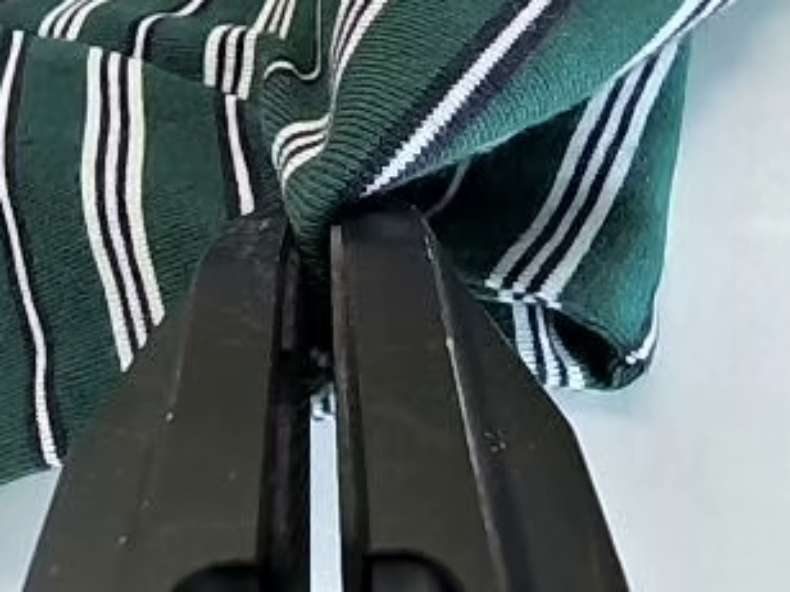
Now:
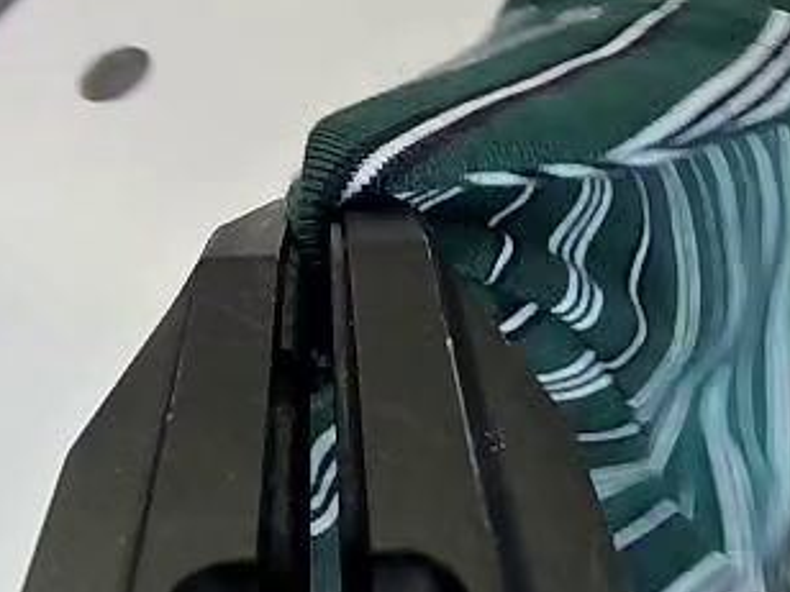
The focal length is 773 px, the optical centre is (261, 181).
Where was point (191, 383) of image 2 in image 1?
on the gripper
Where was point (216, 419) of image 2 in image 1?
on the gripper
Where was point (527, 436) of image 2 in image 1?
on the gripper
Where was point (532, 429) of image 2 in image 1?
on the gripper
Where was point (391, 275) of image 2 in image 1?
on the gripper
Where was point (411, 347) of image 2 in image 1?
on the gripper
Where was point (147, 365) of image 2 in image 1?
on the gripper
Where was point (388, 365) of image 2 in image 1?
on the gripper
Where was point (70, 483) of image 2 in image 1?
on the gripper
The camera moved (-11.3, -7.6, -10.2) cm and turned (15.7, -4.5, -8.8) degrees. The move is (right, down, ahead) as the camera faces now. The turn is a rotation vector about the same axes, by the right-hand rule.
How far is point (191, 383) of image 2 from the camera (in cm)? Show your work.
Match in image 1: it moves with the camera, so can't triangulate
Estimated depth ≈ 6.6 cm
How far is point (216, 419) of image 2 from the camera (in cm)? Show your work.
Match in image 1: it moves with the camera, so can't triangulate
Estimated depth ≈ 6.3 cm
